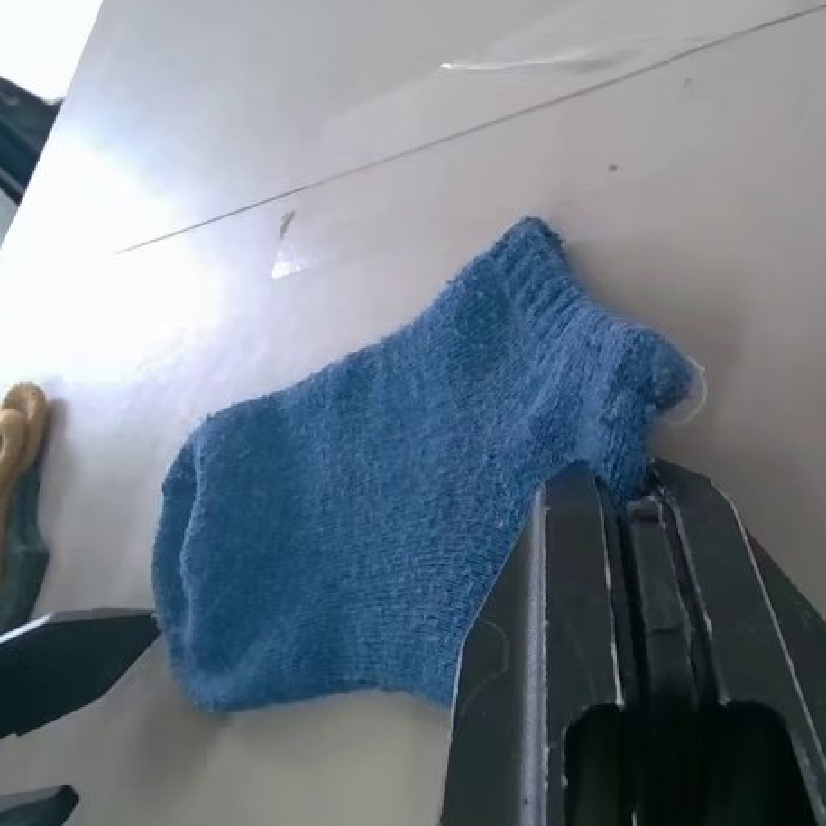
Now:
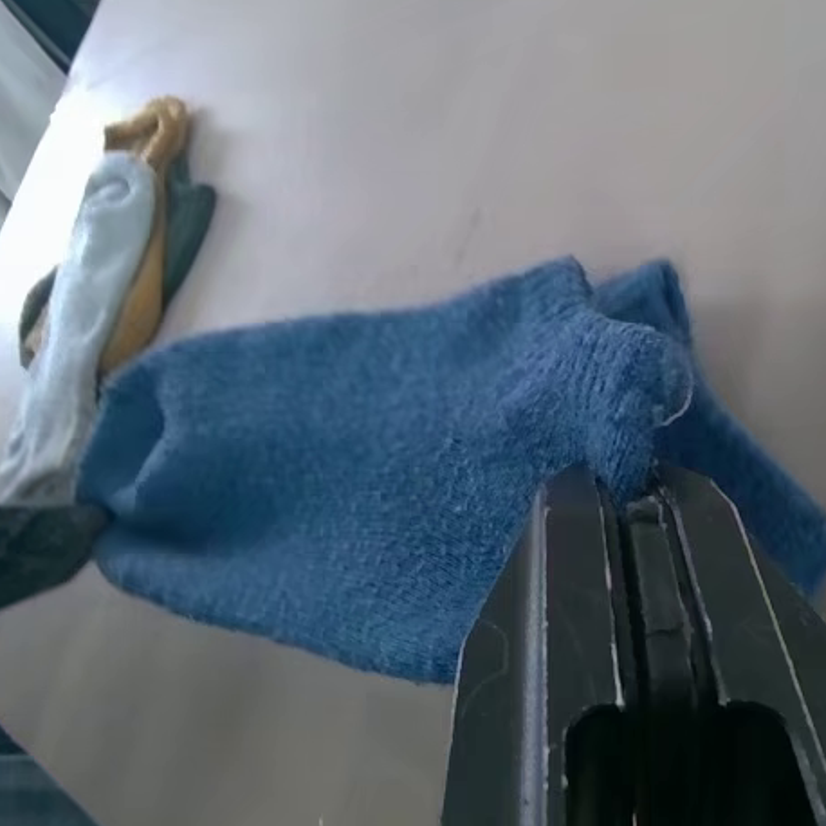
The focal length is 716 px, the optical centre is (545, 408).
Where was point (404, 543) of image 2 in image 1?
moved
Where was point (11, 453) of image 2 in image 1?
out of view
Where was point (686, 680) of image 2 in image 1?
on the gripper
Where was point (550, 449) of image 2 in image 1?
moved
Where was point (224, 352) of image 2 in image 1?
moved
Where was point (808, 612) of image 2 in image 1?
on the gripper
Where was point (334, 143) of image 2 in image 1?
hidden
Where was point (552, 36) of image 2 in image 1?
hidden
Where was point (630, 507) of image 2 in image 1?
on the gripper
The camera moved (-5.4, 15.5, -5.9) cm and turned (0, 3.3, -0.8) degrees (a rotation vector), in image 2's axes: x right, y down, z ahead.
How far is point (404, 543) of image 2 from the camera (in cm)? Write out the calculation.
Same point in image 1: it moved, so can't triangulate
Depth ≈ 13.4 cm
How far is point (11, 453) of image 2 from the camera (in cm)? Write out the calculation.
Same point in image 1: out of view, so can't triangulate
Depth ≈ 33.4 cm
